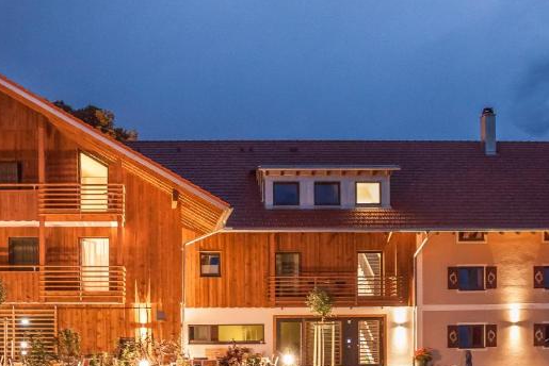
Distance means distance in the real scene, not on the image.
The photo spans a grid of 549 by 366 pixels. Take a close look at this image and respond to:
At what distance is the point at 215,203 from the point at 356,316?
28.9 feet

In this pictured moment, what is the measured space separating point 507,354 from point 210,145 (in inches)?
512

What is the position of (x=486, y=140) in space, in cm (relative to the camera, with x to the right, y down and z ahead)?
(813, -164, 4122)

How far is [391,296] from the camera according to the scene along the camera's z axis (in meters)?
36.1

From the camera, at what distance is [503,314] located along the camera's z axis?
121ft

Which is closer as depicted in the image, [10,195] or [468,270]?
[10,195]

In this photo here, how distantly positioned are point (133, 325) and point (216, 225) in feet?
13.2

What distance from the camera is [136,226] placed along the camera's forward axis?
31.4m

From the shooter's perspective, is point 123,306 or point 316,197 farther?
point 316,197

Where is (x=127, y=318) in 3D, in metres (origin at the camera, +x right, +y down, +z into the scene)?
(-4.35, 4.02, 30.84)

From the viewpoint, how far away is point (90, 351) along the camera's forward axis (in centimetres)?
3038

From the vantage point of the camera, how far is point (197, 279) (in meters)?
35.3

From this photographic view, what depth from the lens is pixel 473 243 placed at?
3681 cm

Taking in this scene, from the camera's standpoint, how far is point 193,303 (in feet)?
116

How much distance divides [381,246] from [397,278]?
1.20 metres

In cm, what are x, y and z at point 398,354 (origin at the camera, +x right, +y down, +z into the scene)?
(414, 581, 3619)

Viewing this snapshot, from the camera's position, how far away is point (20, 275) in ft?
98.2

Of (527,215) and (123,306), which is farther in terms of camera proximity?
(527,215)

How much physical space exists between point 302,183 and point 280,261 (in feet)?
9.14

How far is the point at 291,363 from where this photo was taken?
86.6ft

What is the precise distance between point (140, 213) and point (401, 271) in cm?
996
